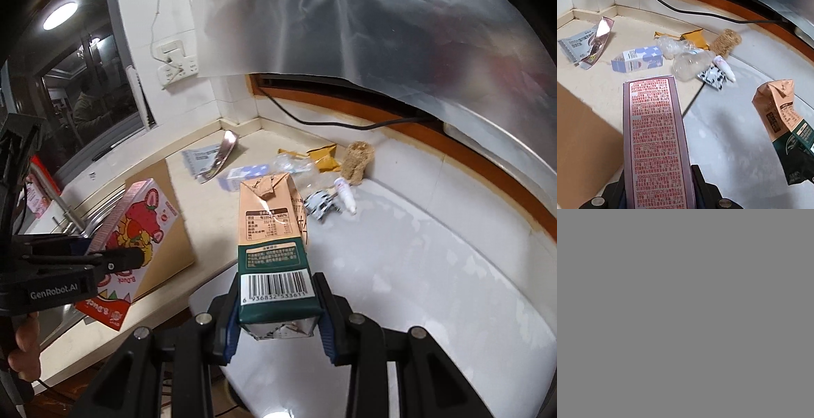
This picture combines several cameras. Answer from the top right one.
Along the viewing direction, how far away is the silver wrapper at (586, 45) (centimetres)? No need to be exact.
around 38 centimetres
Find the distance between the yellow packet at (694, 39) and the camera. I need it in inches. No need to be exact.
around 16 inches
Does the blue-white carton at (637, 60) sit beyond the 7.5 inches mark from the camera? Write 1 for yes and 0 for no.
1
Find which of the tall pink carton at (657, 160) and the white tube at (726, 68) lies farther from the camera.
the white tube
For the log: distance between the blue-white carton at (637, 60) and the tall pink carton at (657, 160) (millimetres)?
around 287 millimetres
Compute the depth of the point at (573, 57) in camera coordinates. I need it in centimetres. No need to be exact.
around 33 centimetres
